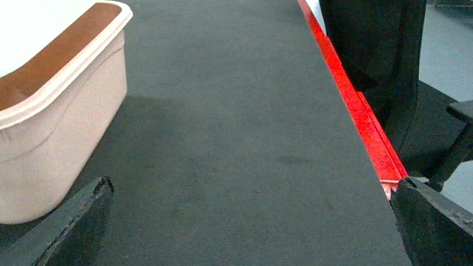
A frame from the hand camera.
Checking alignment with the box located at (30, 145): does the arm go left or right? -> left
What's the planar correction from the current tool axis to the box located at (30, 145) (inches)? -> left by 6.7 / down by 4.1
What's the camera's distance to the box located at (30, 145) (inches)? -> 11.6
